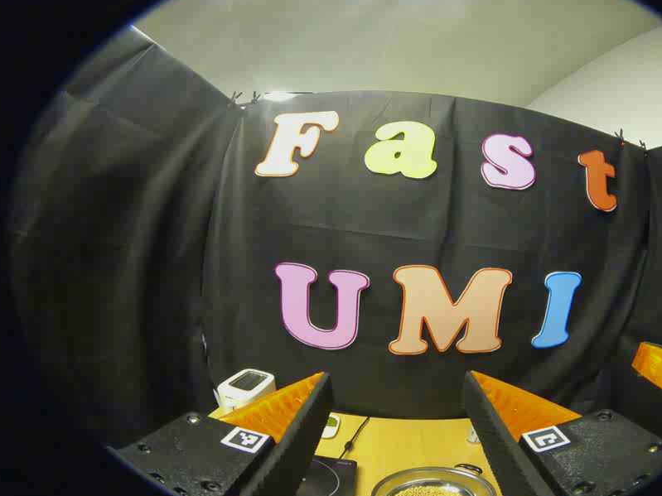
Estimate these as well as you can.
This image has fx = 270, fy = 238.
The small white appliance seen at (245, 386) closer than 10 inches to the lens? no
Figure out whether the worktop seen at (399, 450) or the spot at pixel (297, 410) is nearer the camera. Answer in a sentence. The spot at pixel (297, 410) is closer to the camera.
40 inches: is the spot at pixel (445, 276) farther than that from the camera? no
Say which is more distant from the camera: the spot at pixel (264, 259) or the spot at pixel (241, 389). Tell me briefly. the spot at pixel (264, 259)
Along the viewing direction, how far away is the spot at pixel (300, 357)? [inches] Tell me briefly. Maybe 31.1 inches.
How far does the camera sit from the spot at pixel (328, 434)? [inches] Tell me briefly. Looks like 24.3 inches.
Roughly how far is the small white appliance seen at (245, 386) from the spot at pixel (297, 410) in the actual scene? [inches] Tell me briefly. Roughly 29.4 inches in a straight line.
